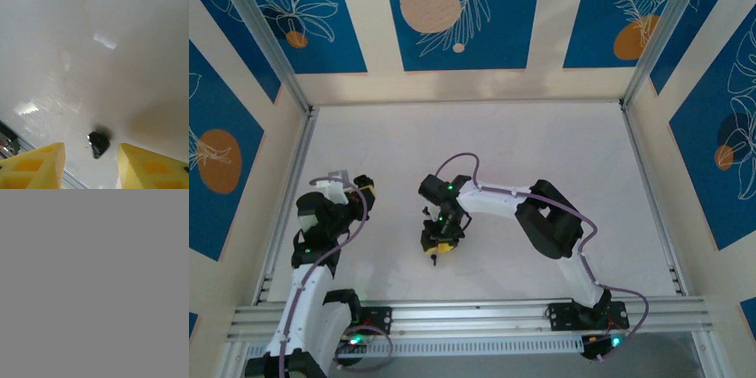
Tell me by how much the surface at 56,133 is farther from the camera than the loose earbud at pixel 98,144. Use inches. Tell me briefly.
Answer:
Roughly 1.7 inches.
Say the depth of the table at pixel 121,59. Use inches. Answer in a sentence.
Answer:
The depth is 2.7 inches.
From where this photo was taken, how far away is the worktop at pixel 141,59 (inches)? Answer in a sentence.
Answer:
That's 2.6 inches.
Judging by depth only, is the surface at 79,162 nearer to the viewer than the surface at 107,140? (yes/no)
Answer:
No
